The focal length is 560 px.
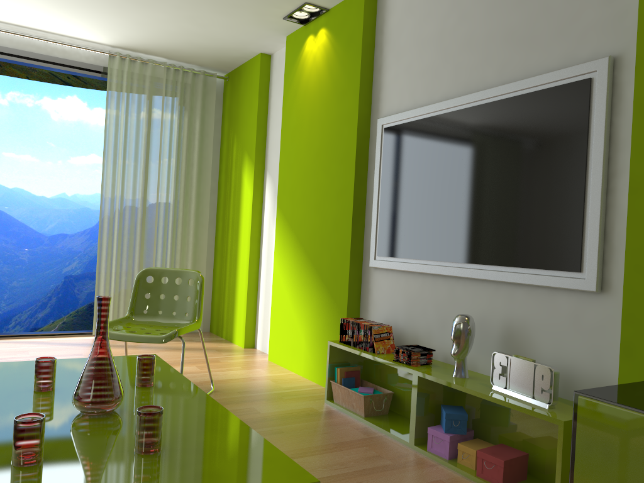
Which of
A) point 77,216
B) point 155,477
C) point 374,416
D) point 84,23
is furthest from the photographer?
point 77,216

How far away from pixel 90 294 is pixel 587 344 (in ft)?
33.3

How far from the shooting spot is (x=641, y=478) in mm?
1450

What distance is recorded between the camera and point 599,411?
156cm

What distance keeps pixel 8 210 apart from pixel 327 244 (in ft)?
28.2

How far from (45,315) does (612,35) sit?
10.7m

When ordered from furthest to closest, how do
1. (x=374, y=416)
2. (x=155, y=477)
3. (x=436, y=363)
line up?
(x=374, y=416), (x=436, y=363), (x=155, y=477)

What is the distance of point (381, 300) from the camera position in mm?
3444

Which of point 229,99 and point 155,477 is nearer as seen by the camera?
point 155,477

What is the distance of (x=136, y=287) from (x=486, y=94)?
2.35 metres

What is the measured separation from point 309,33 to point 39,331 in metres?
8.76

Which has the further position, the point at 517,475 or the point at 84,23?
the point at 84,23

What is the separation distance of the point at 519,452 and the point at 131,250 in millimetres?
3923

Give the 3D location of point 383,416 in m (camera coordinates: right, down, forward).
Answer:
(0.34, 0.98, 3.13)

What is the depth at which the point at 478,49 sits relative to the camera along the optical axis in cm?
285

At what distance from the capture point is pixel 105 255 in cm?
504

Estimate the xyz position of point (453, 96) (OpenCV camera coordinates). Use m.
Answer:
(0.71, -0.78, 2.99)

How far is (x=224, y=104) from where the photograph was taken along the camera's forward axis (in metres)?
5.67

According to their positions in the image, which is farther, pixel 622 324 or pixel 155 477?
pixel 622 324

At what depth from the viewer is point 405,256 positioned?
3.22 m

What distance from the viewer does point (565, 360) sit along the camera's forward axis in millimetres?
2343

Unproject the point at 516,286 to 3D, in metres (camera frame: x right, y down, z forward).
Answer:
(0.90, 0.21, 2.57)

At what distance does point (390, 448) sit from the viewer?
2.69 m
